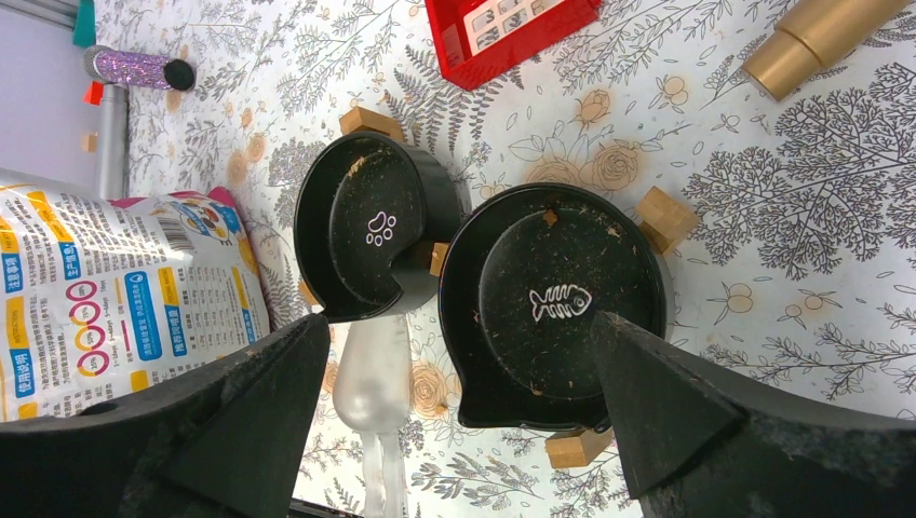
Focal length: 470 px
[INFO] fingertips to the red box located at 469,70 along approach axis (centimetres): 21.1
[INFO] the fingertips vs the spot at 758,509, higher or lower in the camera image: higher
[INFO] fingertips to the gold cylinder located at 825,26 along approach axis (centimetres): 12.1
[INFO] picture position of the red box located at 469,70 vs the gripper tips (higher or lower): higher
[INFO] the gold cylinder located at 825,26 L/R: right
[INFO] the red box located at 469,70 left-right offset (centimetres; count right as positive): 0.5
